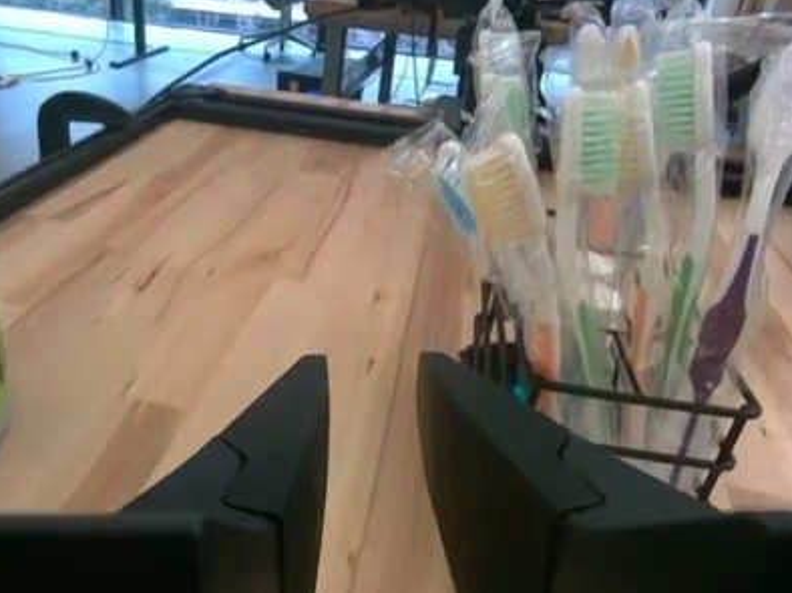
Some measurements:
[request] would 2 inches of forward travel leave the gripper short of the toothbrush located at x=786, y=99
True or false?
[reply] True
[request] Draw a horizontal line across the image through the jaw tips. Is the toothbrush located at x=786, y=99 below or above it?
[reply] In the image, the toothbrush located at x=786, y=99 is above the jaw tips.
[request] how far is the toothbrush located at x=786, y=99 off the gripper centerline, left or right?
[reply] I'd say 11.8 centimeters right.
